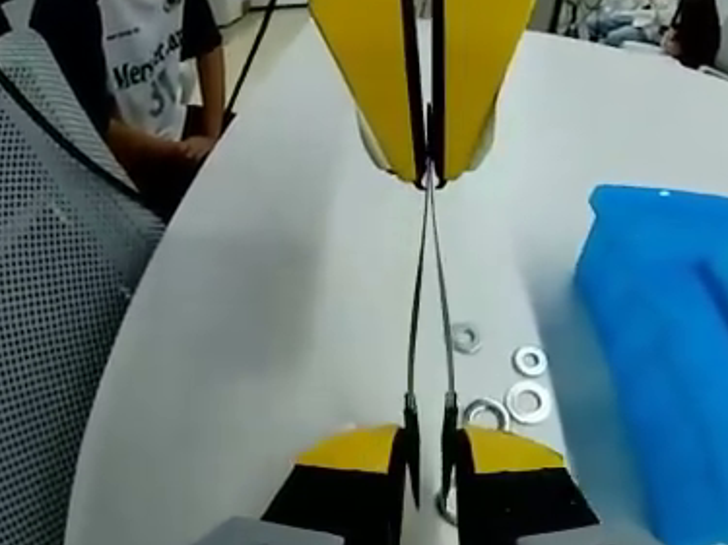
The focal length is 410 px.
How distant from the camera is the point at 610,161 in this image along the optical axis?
0.281 m

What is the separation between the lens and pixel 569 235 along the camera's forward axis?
0.221m

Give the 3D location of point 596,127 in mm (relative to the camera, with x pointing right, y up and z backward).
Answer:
(216, 137, -324)

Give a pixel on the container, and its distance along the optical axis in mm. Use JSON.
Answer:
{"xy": [723, 353], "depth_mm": 152}

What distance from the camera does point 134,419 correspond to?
0.490 ft

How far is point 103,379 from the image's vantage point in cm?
16.1

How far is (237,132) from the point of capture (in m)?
0.309

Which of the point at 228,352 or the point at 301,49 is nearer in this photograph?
the point at 228,352

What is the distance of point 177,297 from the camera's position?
0.195 m

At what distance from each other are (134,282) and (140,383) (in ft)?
0.273

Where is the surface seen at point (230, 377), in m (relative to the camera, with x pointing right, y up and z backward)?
(-0.058, -0.045, -0.166)

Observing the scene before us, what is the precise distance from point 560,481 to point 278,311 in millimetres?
145

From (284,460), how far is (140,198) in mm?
178

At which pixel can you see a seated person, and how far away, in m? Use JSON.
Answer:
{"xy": [142, 0], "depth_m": 0.514}

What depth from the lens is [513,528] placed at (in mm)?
60

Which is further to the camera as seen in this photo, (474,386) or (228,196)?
(228,196)

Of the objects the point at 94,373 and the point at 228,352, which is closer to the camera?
the point at 228,352

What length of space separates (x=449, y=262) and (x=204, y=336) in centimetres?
12.6

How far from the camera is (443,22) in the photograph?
72mm
